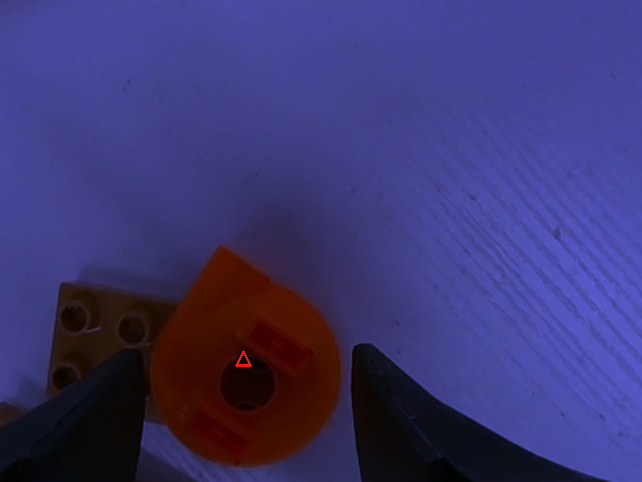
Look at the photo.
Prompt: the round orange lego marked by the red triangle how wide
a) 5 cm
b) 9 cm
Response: a

